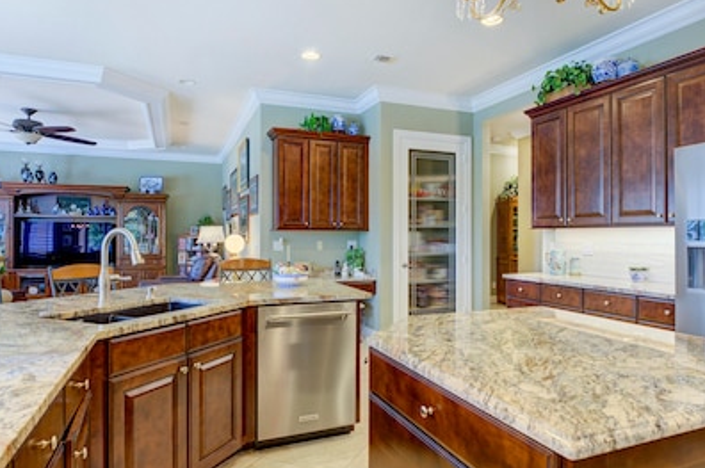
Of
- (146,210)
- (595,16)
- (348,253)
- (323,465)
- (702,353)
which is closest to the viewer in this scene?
(702,353)

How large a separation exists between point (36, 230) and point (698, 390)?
30.6 ft

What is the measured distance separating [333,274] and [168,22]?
298 cm

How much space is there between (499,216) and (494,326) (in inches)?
249

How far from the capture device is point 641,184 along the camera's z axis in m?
3.14

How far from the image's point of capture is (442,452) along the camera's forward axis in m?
1.25

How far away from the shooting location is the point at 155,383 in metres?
2.09

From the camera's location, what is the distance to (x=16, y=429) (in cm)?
90

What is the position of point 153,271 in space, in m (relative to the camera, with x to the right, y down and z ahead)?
(-3.44, 0.64, 8.52)

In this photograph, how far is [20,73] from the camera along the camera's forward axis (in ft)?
14.7

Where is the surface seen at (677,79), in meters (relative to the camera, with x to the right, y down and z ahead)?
(2.10, -1.00, 2.91)

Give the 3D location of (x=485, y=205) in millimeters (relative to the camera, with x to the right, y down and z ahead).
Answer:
(1536, -331, 5327)

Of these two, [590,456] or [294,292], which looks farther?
[294,292]

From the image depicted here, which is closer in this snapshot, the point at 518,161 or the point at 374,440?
the point at 374,440

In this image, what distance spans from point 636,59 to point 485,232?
2342 millimetres

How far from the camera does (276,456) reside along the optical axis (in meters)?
2.74

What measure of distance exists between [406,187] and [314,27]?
2105 millimetres

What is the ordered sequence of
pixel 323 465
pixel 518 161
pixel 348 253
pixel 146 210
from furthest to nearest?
pixel 146 210
pixel 518 161
pixel 348 253
pixel 323 465

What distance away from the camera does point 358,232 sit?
5.47 m

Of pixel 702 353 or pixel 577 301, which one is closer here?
pixel 702 353

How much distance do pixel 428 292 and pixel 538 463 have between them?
14.6 ft

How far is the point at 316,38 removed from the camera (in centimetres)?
376

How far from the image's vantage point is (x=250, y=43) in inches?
154
